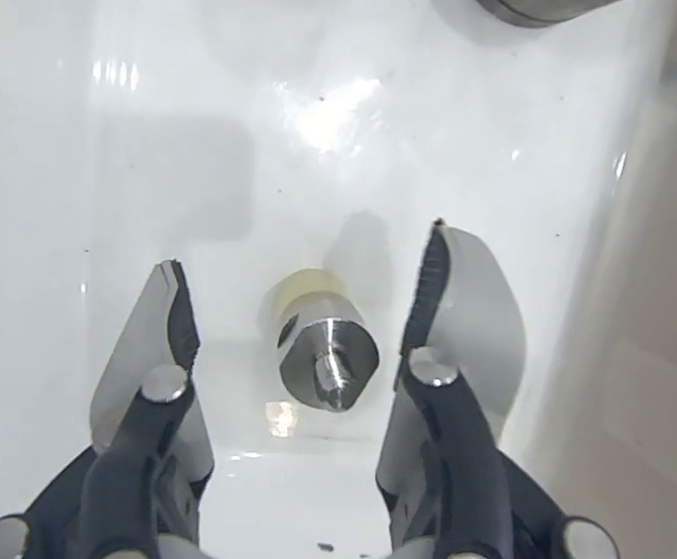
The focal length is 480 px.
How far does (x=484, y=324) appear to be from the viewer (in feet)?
0.322

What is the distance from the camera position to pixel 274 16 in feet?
0.438

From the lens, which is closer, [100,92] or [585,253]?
[100,92]

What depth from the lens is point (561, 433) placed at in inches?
7.06

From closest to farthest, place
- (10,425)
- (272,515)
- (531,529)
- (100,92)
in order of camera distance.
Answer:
(531,529), (100,92), (10,425), (272,515)

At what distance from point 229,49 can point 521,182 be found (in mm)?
102

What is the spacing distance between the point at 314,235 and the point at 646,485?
0.414ft

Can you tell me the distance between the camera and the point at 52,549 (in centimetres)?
6.9

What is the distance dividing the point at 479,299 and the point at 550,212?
0.081 meters

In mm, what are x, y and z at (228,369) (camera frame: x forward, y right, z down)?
(163, -39, 31)

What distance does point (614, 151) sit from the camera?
159 mm

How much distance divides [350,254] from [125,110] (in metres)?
0.082

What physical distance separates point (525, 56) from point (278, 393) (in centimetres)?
13.8

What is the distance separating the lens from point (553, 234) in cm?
16.5

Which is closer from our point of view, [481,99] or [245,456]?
[481,99]

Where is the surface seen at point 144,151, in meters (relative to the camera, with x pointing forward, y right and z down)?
(0.139, -0.059, -0.038)

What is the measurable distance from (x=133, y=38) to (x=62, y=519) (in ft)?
0.402

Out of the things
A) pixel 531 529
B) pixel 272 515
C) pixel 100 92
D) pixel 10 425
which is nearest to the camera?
pixel 531 529

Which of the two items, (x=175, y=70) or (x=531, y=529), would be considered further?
(x=175, y=70)

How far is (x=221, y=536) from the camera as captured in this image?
0.597 feet

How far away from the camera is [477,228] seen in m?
0.161

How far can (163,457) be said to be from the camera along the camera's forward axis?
0.076 meters

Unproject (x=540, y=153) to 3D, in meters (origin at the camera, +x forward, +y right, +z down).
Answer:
(0.156, 0.066, -0.042)
